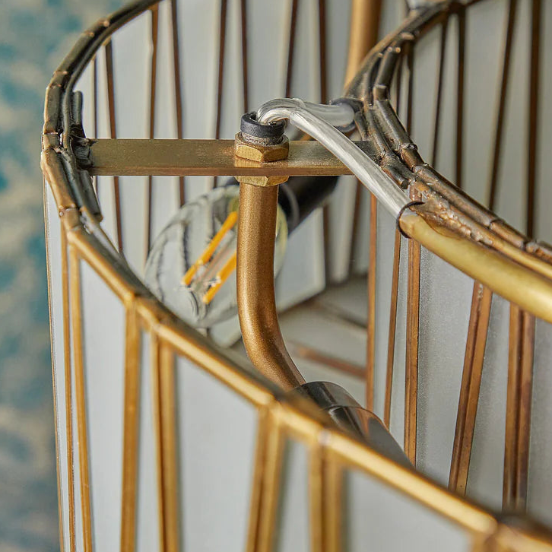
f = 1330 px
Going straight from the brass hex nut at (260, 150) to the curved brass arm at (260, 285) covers 5 cm.
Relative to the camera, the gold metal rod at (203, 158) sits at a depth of 33 cm.
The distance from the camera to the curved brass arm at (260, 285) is 36 cm.
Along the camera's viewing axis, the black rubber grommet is 33 cm out.
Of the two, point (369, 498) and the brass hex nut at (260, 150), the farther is the brass hex nut at (260, 150).
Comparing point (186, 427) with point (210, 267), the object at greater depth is point (210, 267).
